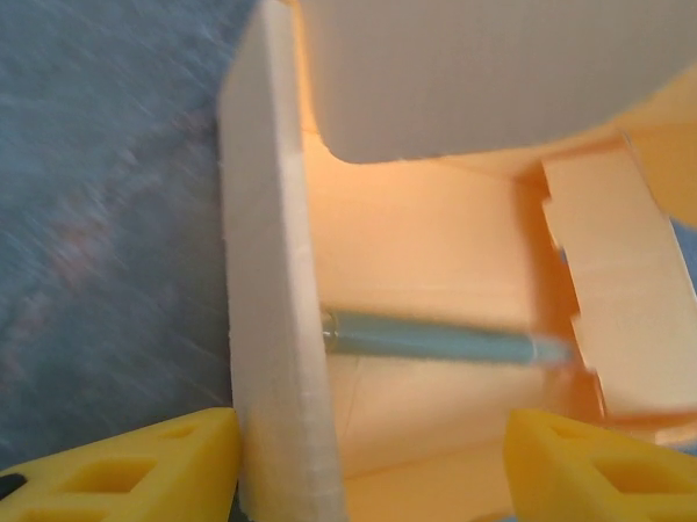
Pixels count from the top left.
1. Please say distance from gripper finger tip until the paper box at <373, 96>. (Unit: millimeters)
66 mm
